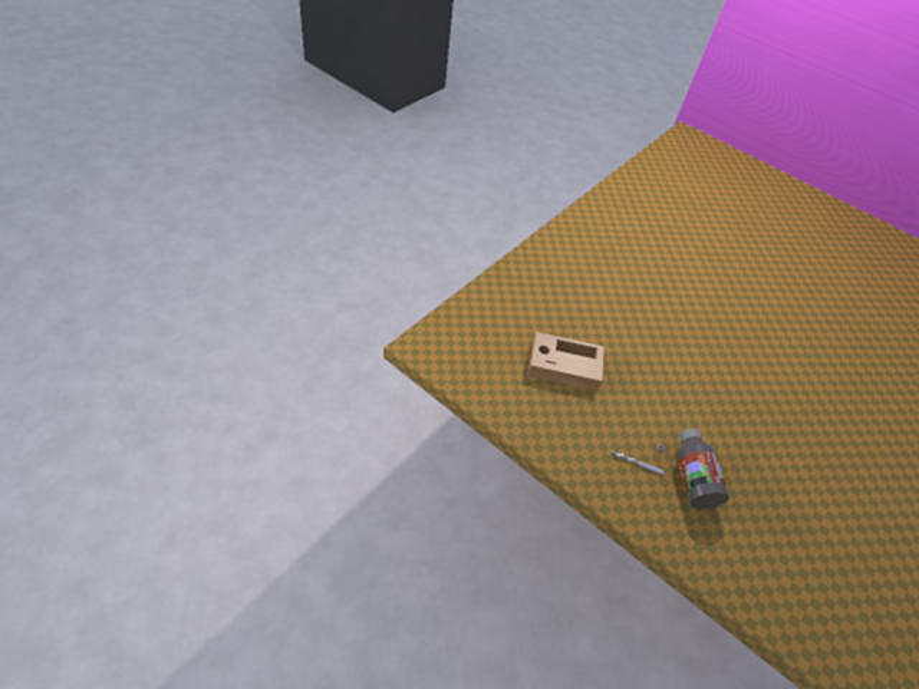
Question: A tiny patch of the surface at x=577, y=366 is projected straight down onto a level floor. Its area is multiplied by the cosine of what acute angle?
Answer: 1 deg

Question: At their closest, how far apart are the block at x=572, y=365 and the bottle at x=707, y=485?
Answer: 0.136 metres

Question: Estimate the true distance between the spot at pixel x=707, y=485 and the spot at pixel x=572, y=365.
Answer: 0.262 metres

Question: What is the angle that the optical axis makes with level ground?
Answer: 51 deg

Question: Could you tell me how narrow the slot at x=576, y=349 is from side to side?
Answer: 0.025 metres

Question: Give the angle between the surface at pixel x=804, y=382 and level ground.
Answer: 0 deg

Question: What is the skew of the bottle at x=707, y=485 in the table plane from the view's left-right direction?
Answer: 88 deg

